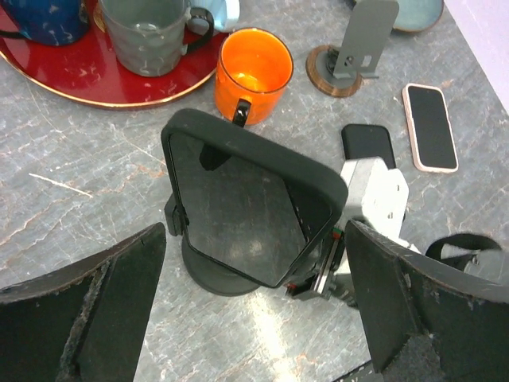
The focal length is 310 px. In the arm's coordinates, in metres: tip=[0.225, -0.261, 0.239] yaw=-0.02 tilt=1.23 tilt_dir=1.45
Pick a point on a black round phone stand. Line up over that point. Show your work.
Black round phone stand: pixel (218, 280)
Where the gripper would land: (234, 248)
Offset right in the image ~ 0.013 m, ignoring height (the point only appears left of the landing spot because of the viewpoint)
Offset up in the image ~ -0.010 m
Image right, in the arm's axes = (cos(yaw), sin(yaw)) = (cos(-0.02), sin(-0.02)) = (1.000, -0.020)
Image up, in the arm's axes = (-sin(yaw), cos(yaw)) = (0.020, 1.000)
Move = offset right * image right + offset up * image up = 0.013 * (1.000, -0.020) + (-0.010) * (0.020, 1.000) = (0.013, -0.010) m
Target = tip + move = (0.225, -0.261) + (0.013, -0.010) = (0.238, -0.271) m
Distance to move = sqrt(0.013**2 + (-0.010)**2) = 0.016 m
Already lined up (within 0.02 m)? 0.016 < 0.02, so yes
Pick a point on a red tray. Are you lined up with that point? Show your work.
Red tray: pixel (82, 71)
Where the gripper would land: (234, 248)
Offset right in the image ~ -0.165 m
Offset up in the image ~ 0.236 m
Image right, in the arm's axes = (cos(yaw), sin(yaw)) = (cos(-0.02), sin(-0.02)) = (1.000, -0.020)
Image up, in the arm's axes = (-sin(yaw), cos(yaw)) = (0.020, 1.000)
Move = offset right * image right + offset up * image up = -0.165 * (1.000, -0.020) + 0.236 * (0.020, 1.000) = (-0.160, 0.239) m
Target = tip + move = (0.225, -0.261) + (-0.160, 0.239) = (0.065, -0.022) m
Distance to move = sqrt((-0.160)**2 + 0.239**2) = 0.288 m
Lined up (within 0.02 m)? 0.288 >= 0.02, so no
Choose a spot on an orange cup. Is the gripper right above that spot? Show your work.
Orange cup: pixel (255, 63)
Where the gripper would land: (234, 248)
Offset right in the image ~ 0.047 m
Offset up in the image ~ 0.264 m
Image right, in the arm's axes = (cos(yaw), sin(yaw)) = (cos(-0.02), sin(-0.02)) = (1.000, -0.020)
Image up, in the arm's axes = (-sin(yaw), cos(yaw)) = (0.020, 1.000)
Move = offset right * image right + offset up * image up = 0.047 * (1.000, -0.020) + 0.264 * (0.020, 1.000) = (0.052, 0.263) m
Target = tip + move = (0.225, -0.261) + (0.052, 0.263) = (0.277, 0.002) m
Distance to move = sqrt(0.052**2 + 0.263**2) = 0.268 m
Lined up (within 0.02 m)? 0.268 >= 0.02, so no
